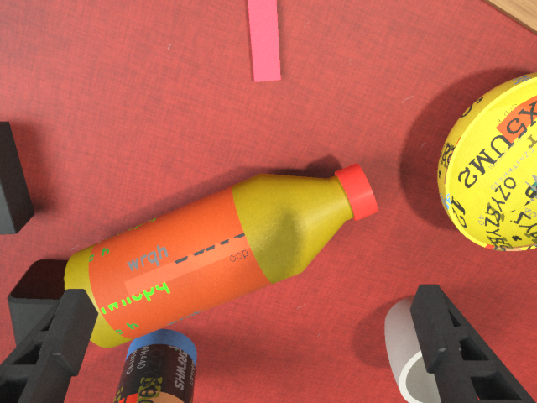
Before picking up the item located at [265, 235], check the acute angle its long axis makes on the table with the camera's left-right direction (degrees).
Roughly 23 deg.
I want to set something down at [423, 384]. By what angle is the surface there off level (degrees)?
Roughly 85 deg.
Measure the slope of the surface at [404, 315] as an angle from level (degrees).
Roughly 77 deg.
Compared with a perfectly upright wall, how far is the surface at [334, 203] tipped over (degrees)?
Roughly 55 deg.
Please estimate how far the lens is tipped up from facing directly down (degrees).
Roughly 26 deg.
